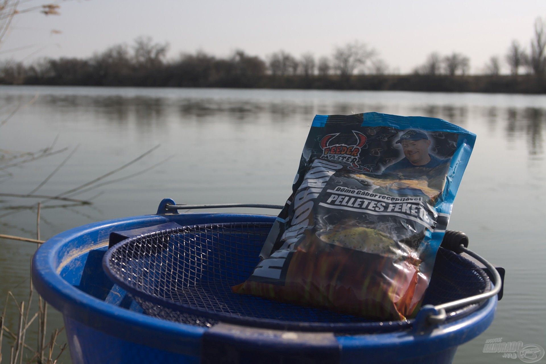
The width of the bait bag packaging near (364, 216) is 18.2 centimeters.
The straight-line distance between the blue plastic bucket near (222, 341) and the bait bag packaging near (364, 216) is 26.1 centimeters.
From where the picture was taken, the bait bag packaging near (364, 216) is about 78.9 centimeters away.
